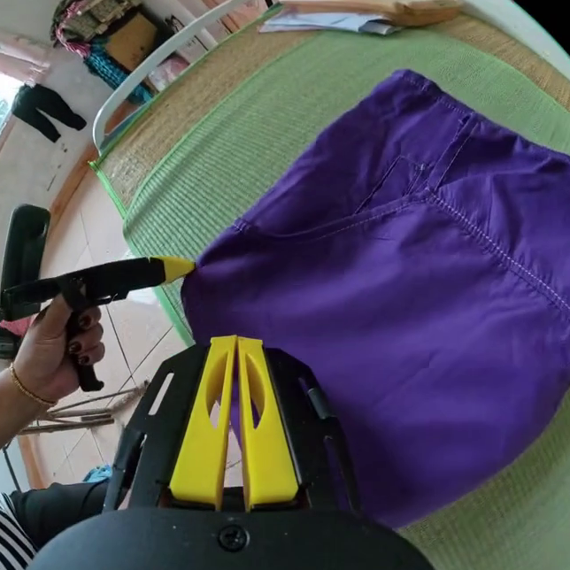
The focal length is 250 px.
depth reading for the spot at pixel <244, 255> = 30.1 centimetres
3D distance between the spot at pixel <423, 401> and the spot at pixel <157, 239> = 46.9 centimetres
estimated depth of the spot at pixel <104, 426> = 125.8 centimetres
